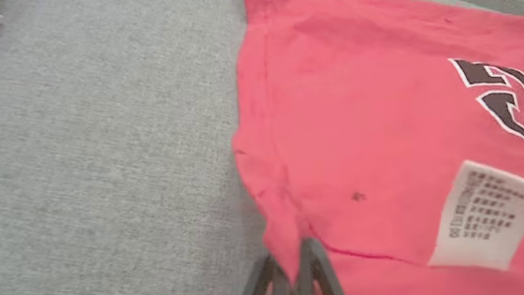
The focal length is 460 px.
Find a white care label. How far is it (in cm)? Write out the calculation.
Pixel: (491, 214)
Edges: (481, 266), (513, 174)
Apparent size = sqrt((513 - 481)^2 + (266 - 174)^2) = 97 px
Physical size ≈ 2.7 cm
Distance from the camera = focal length * physical size / apparent size = 460 * 2.7 / 97 = 12.8 cm
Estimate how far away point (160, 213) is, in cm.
19.2
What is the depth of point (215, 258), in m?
0.19
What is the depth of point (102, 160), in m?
0.20
